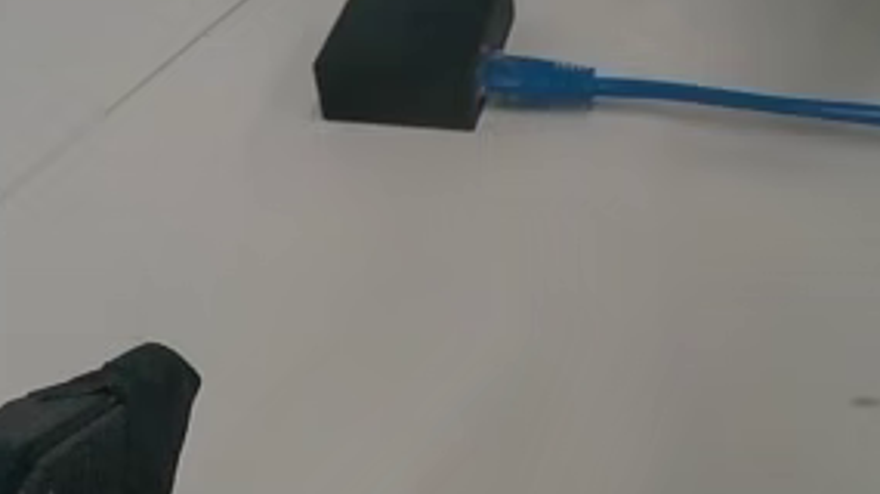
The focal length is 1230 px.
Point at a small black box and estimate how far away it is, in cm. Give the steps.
Pixel: (421, 23)
Edge pixels: (330, 38), (496, 49)
Apparent size = sqrt((496 - 330)**2 + (49 - 38)**2) = 166 px
Actual size ~ 4.4 cm
Depth = focal length * actual size / apparent size = 1230 * 4.4 / 166 = 32.6 cm
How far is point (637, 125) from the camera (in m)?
0.31
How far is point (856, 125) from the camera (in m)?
0.30
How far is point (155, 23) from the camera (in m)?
0.36
